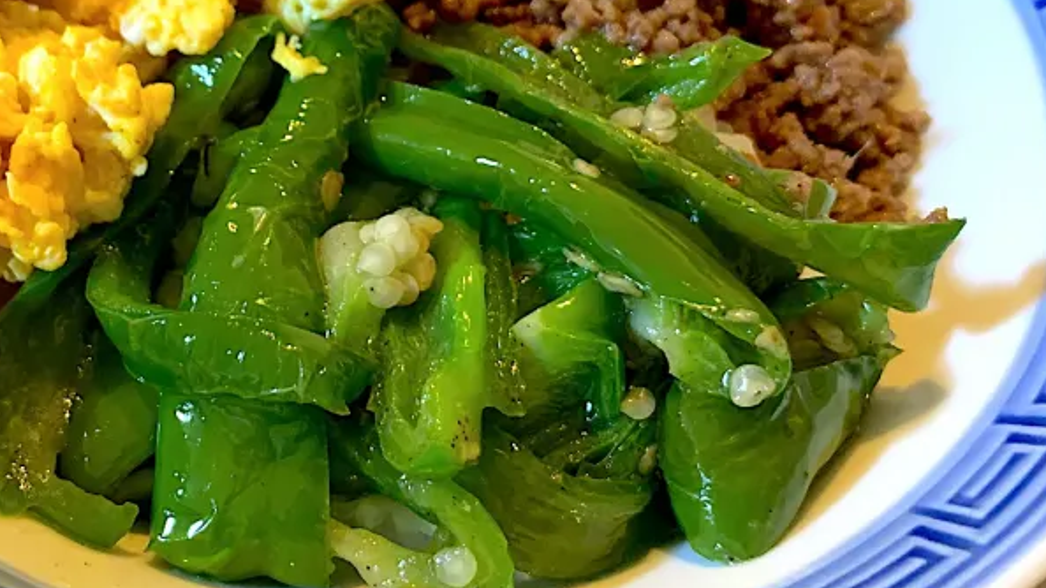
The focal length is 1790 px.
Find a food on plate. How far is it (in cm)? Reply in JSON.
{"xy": [300, 147], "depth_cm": 22.3}
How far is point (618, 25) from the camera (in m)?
0.24
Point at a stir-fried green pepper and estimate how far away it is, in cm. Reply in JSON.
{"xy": [652, 162], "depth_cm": 21.9}
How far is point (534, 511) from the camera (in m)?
0.21
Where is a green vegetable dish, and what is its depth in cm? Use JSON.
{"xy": [444, 323], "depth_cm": 21.2}
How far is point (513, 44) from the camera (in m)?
0.24
